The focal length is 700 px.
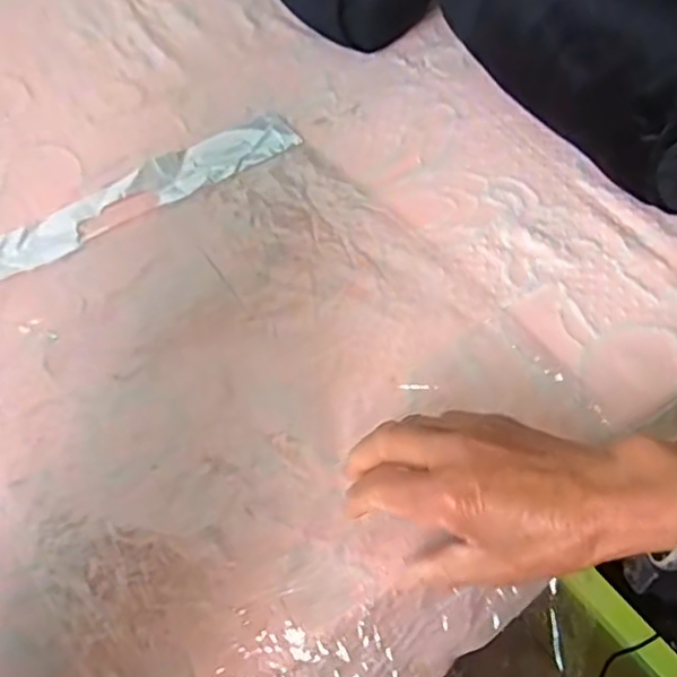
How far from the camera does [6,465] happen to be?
0.43 meters

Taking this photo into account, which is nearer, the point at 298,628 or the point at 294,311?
the point at 298,628

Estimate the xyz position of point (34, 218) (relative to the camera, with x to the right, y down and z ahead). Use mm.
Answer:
(-225, -88, 567)

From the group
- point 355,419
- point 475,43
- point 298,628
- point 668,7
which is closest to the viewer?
point 298,628

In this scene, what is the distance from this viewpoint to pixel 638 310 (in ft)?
1.47

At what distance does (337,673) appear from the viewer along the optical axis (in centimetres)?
33.8

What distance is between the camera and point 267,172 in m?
0.57

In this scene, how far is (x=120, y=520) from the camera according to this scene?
394 millimetres

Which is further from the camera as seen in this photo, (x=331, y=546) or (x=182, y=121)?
(x=182, y=121)

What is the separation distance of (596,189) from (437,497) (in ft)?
1.05

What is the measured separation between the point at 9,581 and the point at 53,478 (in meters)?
0.06

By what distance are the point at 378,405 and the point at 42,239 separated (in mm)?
286

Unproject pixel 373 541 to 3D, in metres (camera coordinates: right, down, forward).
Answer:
(0.019, 0.110, 0.372)

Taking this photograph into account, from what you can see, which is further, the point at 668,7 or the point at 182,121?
the point at 182,121

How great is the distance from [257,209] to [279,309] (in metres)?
0.10

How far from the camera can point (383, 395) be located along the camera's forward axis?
1.416 ft

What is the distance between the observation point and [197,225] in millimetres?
525

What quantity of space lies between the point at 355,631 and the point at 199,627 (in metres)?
0.08

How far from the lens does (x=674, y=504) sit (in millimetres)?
282

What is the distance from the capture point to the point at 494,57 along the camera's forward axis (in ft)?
1.86

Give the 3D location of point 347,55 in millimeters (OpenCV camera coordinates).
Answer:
(11, -254, 664)

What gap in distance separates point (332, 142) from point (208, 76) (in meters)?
0.15

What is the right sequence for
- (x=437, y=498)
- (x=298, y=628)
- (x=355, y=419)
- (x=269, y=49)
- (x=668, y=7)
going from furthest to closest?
(x=269, y=49) → (x=668, y=7) → (x=355, y=419) → (x=298, y=628) → (x=437, y=498)
